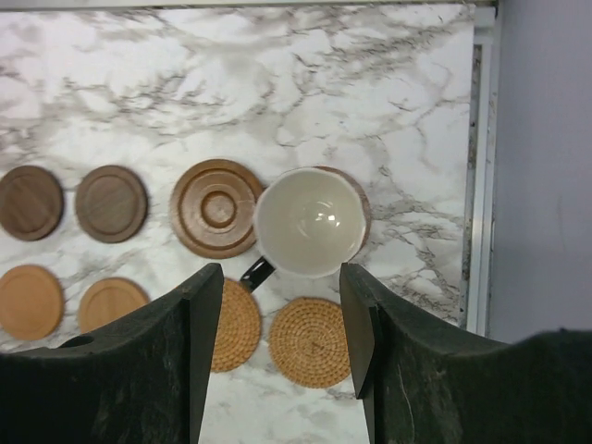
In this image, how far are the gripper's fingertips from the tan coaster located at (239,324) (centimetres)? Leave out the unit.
27.5
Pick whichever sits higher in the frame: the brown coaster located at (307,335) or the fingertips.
the fingertips
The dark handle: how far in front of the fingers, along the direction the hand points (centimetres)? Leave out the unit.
7.7
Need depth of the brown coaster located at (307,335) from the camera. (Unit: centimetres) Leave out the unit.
39.2
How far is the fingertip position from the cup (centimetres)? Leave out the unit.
16.4
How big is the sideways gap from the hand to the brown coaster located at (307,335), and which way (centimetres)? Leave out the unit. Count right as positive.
1.9
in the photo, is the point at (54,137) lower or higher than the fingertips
higher
